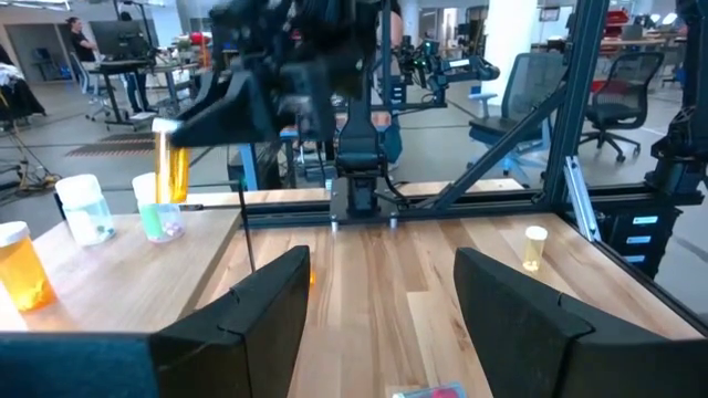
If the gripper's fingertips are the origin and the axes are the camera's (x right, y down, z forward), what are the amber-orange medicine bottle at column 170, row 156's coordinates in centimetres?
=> (-14.9, -5.3, 15.8)
